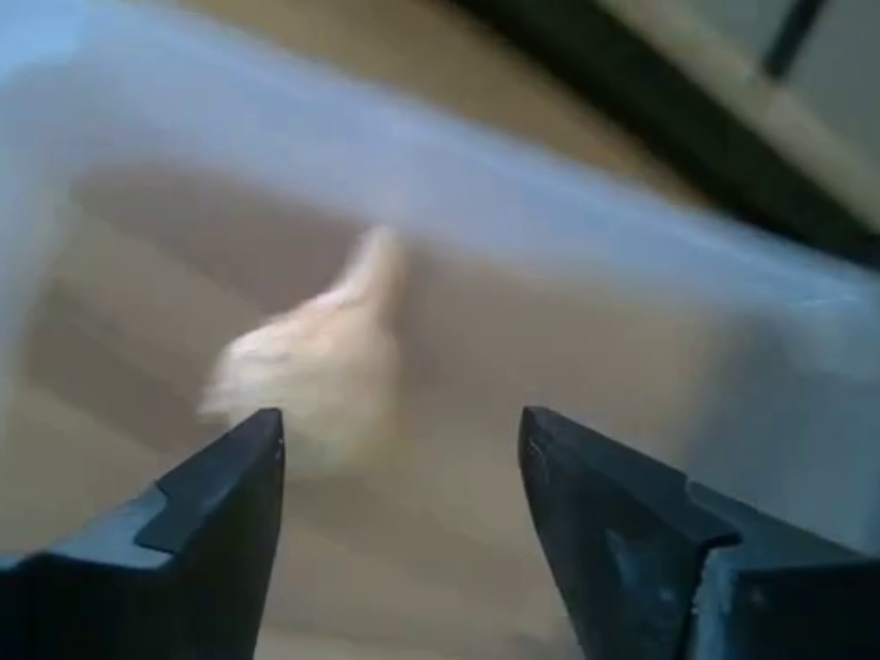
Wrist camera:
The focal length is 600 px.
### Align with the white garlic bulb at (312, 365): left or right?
Left

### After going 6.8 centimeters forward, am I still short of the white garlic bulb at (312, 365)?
No

